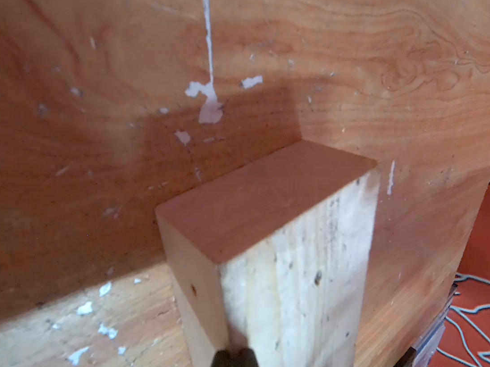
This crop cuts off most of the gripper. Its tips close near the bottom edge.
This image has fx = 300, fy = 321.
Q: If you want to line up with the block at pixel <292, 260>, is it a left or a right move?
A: right
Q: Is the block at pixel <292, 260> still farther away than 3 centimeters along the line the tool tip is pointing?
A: nope
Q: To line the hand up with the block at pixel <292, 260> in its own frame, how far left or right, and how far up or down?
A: right: 1.8 centimeters / up: 2.7 centimeters
